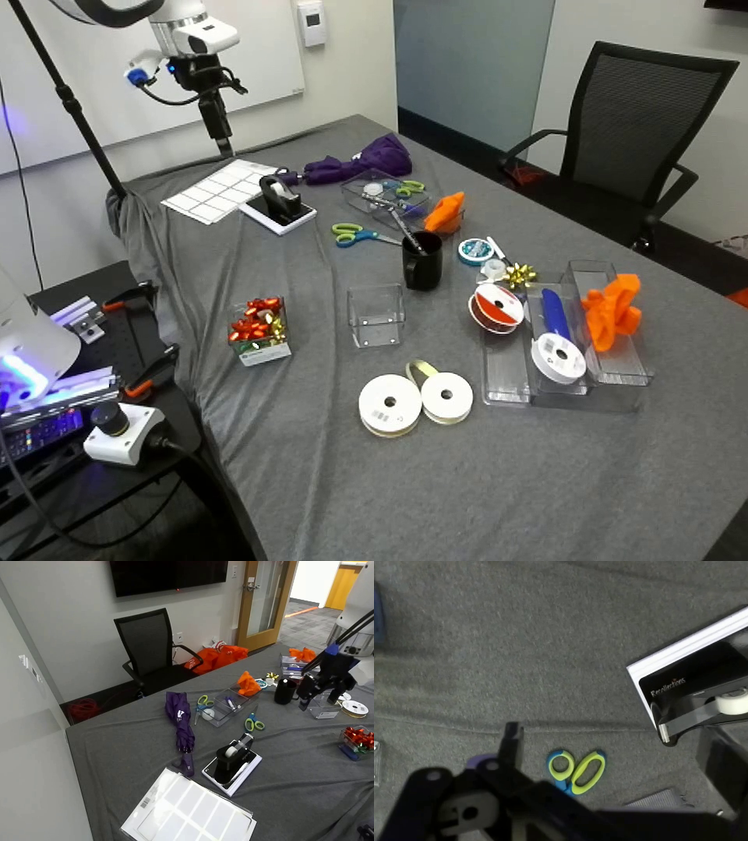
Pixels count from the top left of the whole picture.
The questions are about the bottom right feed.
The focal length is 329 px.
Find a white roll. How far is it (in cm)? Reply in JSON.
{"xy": [736, 702], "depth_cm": 38.0}
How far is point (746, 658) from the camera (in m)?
0.432
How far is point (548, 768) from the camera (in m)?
0.506
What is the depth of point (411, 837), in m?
0.081
